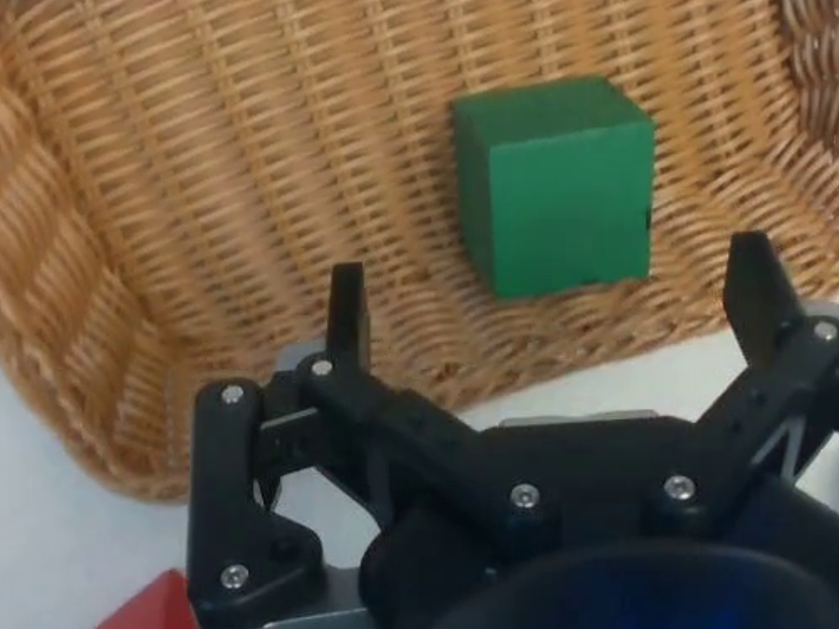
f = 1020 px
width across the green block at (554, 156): 62 mm
